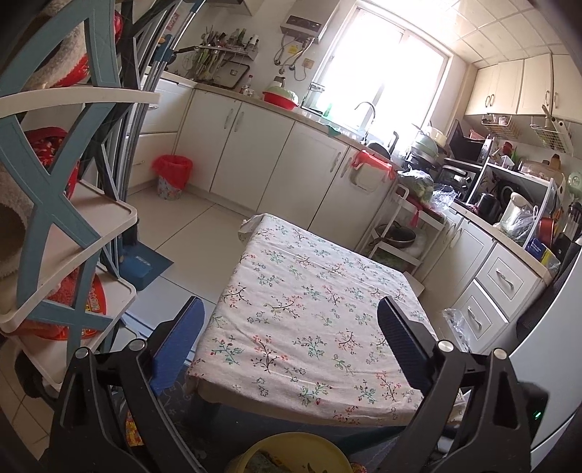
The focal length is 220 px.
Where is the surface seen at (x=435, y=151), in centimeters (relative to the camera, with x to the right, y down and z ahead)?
(111.8, -65.1, 135.6)

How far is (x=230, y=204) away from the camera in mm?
1522

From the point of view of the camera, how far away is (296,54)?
143.5 cm

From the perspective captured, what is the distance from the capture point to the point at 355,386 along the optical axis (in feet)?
0.834

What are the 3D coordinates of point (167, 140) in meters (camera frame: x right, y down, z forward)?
(-0.814, -0.637, 1.235)

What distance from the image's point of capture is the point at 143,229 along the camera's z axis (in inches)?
38.18

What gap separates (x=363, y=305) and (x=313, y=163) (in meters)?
1.086

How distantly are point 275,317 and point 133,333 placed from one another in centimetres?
36.9

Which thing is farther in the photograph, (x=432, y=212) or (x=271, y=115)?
(x=271, y=115)

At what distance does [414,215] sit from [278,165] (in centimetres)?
88.2

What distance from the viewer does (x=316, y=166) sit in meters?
1.358

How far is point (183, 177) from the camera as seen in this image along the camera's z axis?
4.225ft

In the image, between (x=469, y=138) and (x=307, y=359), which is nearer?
(x=307, y=359)

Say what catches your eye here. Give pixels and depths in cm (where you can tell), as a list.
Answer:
- floral cloth (313, 309): 37.7 cm
- red-lined waste bin (171, 177): 122.3 cm
- blue-and-cream shelf rack (55, 226)

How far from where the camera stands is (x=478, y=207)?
3.443 feet

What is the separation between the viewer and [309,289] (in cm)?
42.5

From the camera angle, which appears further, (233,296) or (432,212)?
(432,212)

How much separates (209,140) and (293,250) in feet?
3.909
